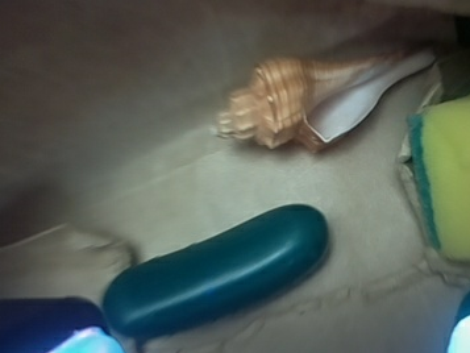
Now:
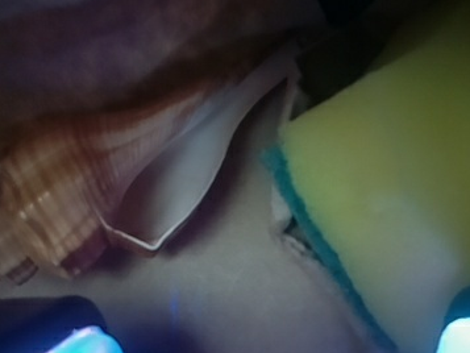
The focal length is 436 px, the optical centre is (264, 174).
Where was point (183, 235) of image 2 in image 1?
[332, 147]
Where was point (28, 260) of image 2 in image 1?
[256, 127]
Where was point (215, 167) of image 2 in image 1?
[367, 111]
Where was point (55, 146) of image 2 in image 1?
[291, 68]
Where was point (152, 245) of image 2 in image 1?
[322, 143]
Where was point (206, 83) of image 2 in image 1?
[375, 57]
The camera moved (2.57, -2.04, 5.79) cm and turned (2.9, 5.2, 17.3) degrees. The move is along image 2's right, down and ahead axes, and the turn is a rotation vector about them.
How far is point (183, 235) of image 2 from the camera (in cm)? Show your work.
Same point in image 1: (332, 147)
Lens distortion: small
Corrected for the turn = (332, 147) rotated by (-2.9, -5.2, -17.3) degrees = (285, 156)
Shift in x = 285 - 183 = 102 px
Pixels from centre = 285 - 264 = 21 px
Depth = (focal length * move right - pixels from centre * move ahead) / shift = (436 * 2.57 - 21 * 5.79) / 102 = (1120.52 - 121.59) / 102 = 998.93 / 102 = 9.8 cm
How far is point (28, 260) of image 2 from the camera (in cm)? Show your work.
Same point in image 1: (256, 127)
Lens distortion: too large to triangulate
Depth by eye ~ 7.8 cm
